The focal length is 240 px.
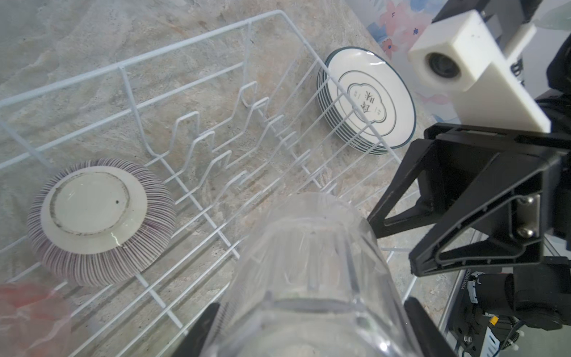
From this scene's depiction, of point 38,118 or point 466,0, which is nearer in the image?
point 466,0

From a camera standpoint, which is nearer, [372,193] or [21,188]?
[21,188]

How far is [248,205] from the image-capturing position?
33.4cm

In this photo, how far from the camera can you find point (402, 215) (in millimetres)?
184

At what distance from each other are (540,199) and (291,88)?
1.207 feet

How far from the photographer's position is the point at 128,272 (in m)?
0.231

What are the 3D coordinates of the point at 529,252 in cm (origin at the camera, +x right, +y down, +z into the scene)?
(14.7, 4.1, 13.5)

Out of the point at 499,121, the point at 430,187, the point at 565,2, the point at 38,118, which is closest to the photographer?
the point at 499,121

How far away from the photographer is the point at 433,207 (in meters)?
0.187

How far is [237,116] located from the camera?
37.1 centimetres

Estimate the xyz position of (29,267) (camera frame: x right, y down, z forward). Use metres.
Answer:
(-0.235, 0.076, 0.244)

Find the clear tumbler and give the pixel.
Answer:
(310, 293)

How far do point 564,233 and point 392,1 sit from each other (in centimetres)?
60.6

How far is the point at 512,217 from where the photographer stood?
132 millimetres

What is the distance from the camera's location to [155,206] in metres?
0.237

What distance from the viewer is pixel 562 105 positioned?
0.508ft

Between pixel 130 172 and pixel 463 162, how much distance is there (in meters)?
0.275

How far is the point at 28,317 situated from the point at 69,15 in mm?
335
